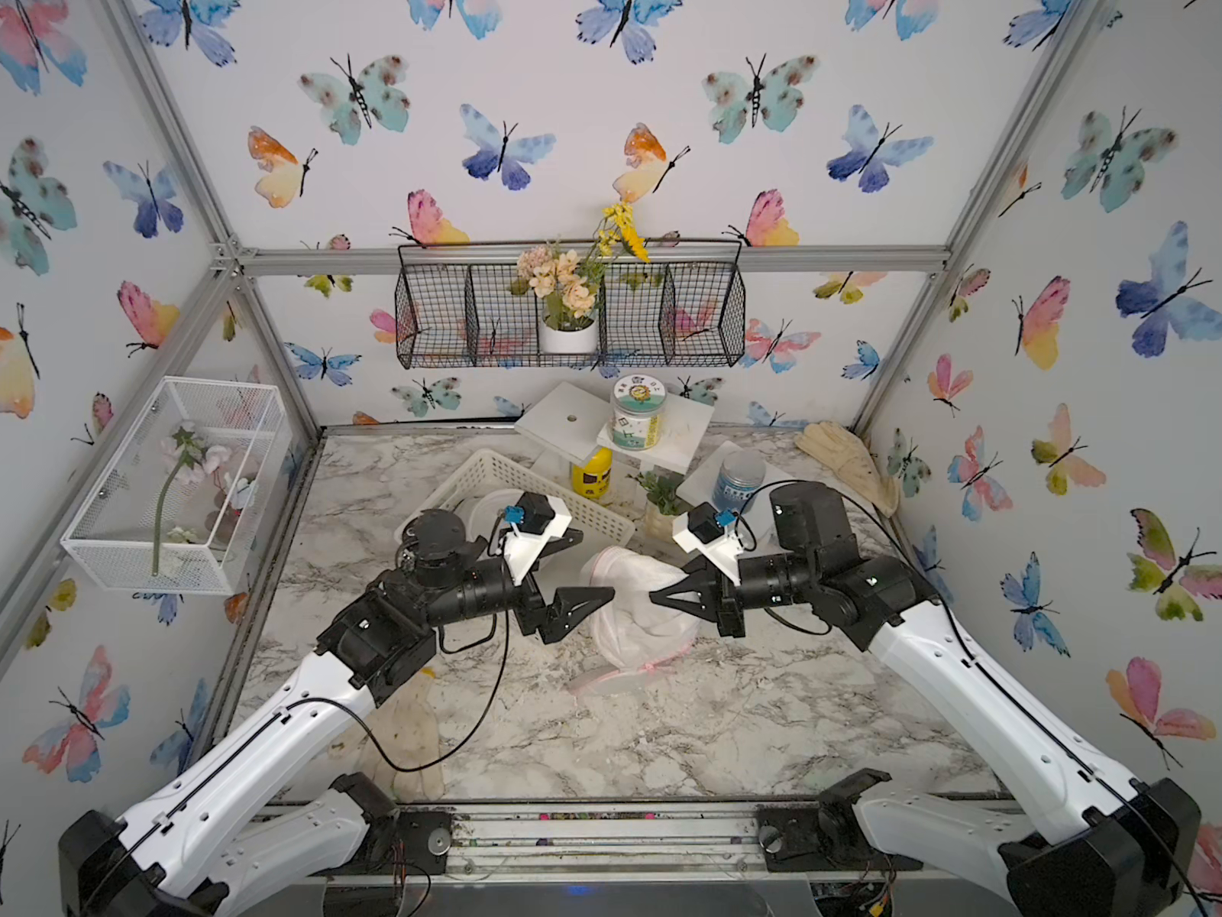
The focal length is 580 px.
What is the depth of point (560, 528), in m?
0.555
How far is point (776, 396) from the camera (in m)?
1.194
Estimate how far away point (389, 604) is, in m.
0.548
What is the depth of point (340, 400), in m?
1.212
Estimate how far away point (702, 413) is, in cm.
95.1
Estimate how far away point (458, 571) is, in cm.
53.0
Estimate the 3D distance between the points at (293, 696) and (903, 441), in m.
1.149
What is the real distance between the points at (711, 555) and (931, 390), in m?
0.718
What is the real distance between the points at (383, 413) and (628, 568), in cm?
79.2
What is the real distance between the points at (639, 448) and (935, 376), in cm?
58.5
